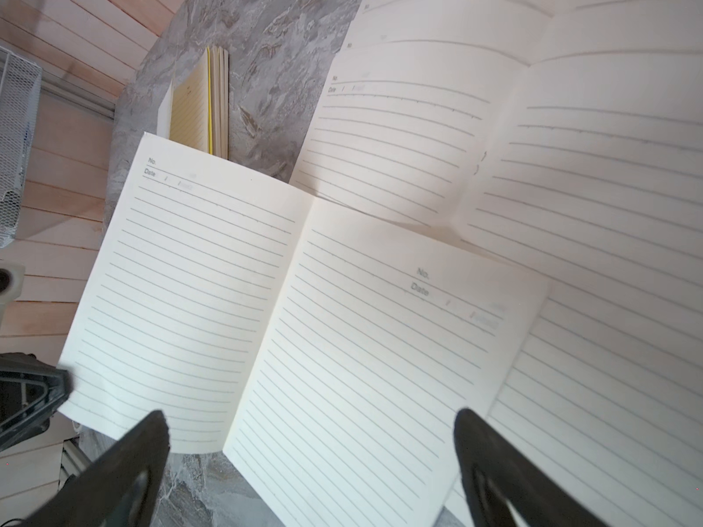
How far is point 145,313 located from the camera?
0.192 metres

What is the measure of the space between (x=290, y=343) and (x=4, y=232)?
64.2cm

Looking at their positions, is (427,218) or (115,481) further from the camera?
(427,218)

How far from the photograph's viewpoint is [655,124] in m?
0.139

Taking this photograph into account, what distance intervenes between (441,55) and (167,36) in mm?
549

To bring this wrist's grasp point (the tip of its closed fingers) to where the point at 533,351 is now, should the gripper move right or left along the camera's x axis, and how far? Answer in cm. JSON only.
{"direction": "right", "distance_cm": 9.7}

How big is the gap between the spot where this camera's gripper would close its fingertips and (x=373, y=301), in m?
0.108

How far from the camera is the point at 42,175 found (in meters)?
0.555

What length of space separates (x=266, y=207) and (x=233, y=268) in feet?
0.158

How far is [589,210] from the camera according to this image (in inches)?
5.80

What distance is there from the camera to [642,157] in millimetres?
140

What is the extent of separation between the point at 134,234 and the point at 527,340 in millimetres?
245

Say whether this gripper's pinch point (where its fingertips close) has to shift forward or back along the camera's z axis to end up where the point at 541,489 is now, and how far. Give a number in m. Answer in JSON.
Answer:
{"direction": "back", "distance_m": 0.025}

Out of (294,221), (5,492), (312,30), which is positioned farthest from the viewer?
(5,492)

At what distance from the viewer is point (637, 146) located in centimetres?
14.1

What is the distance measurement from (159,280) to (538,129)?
243 millimetres

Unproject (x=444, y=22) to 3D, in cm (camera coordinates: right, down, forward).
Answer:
(5.5, -13.6, 18.5)

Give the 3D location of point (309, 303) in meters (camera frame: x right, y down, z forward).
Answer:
(-0.033, 0.028, 0.218)

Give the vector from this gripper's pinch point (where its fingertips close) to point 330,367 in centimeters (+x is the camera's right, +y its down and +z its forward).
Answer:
(-0.4, 1.8, 10.9)

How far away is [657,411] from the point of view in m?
0.130

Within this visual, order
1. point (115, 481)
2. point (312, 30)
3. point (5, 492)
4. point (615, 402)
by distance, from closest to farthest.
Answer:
point (115, 481) → point (615, 402) → point (312, 30) → point (5, 492)

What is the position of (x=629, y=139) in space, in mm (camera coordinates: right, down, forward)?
(118, -50, 143)

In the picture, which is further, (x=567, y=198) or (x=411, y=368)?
(x=411, y=368)

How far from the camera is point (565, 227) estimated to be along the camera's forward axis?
151 mm

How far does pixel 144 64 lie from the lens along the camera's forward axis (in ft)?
1.769

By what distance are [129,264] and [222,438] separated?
151 mm

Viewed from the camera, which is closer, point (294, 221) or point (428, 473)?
point (428, 473)
